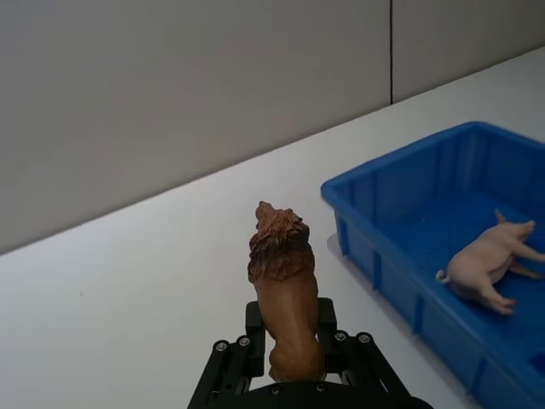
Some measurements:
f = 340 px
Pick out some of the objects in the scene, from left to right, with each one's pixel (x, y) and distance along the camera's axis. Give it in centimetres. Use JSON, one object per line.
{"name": "blue plastic bin", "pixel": [401, 216], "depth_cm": 32.8}
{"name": "pink pig figurine", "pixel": [473, 272], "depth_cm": 22.8}

